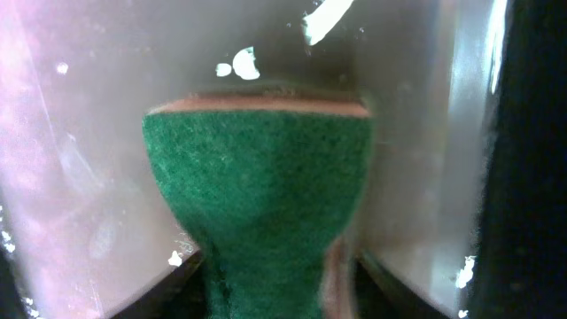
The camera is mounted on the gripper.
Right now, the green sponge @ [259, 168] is 4.3 cm from the gripper tips.
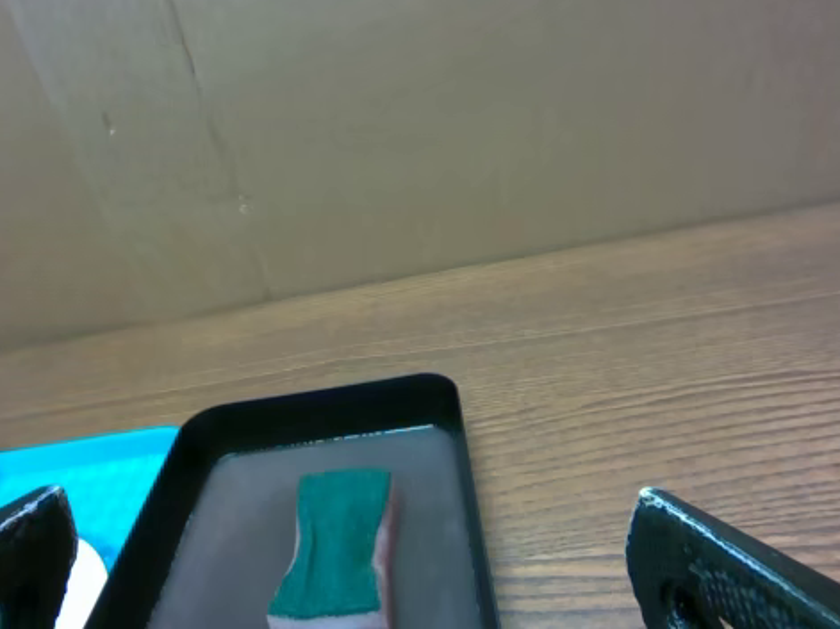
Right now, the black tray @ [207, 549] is 28.0 cm from the gripper tips.
